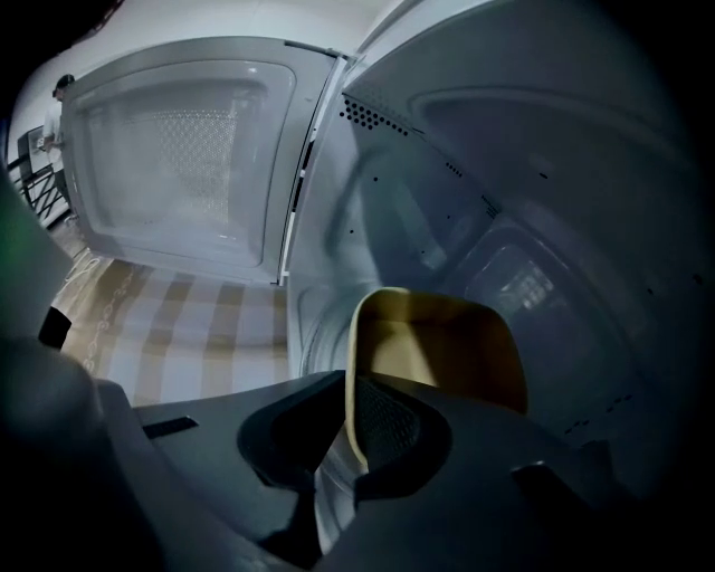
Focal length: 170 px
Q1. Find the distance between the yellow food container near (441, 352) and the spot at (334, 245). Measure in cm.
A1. It comes to 15.4 centimeters.

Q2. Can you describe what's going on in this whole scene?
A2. A gripper has hold of the rim of a yellow container inside an open microwave. The microwave's door is swung out to the left, above a beige and white checked cloth. A person in a light top and dark cap is in the background at the far left.

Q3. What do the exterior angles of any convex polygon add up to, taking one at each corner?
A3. 360 degrees

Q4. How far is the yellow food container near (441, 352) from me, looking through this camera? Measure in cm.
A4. 14.1 centimeters, roughly.

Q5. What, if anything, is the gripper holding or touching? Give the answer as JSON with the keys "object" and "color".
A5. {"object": "open container", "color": "yellow"}

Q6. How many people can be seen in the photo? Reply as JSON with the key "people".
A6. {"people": 1}

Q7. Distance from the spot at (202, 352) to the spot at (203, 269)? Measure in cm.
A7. About 9.9 centimeters apart.

